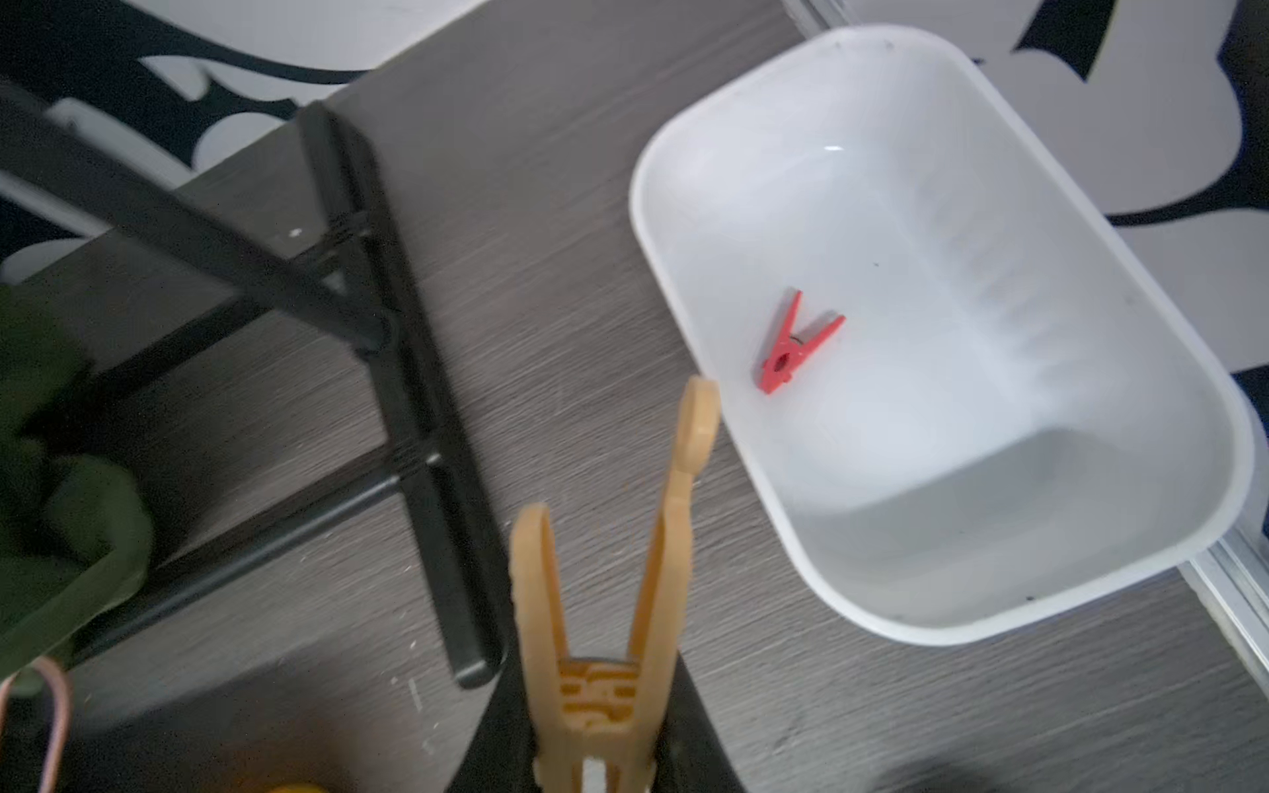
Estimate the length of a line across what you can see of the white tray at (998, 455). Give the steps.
Real span ≈ 24.7 cm
Edge pixels: (805, 44), (1076, 605)
Span in pixels = √((1076 − 805)² + (605 − 44)²) = 623 px
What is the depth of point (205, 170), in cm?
39.8
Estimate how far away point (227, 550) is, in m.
0.281
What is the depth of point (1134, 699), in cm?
19.3
